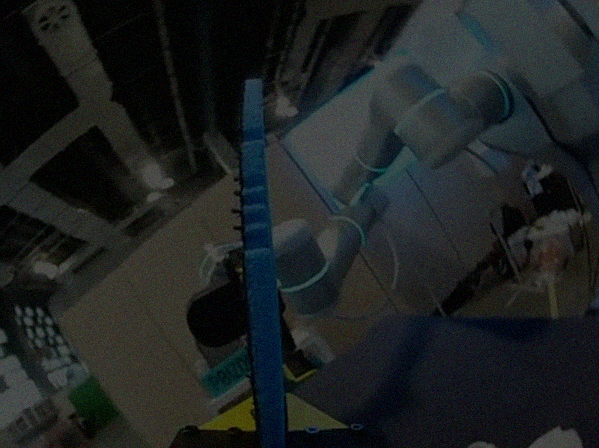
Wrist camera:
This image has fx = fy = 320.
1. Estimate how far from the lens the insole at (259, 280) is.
0.08 metres.
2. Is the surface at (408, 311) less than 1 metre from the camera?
No.
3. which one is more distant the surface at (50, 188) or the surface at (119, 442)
The surface at (50, 188).
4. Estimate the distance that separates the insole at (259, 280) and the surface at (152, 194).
7.17 metres.
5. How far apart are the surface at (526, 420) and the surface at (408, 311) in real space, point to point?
2.11 metres.
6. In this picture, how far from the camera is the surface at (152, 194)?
6.46 metres.
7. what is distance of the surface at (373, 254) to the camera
2.33 metres.
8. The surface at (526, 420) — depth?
0.31 metres.
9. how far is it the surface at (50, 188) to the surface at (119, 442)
4.41 metres.
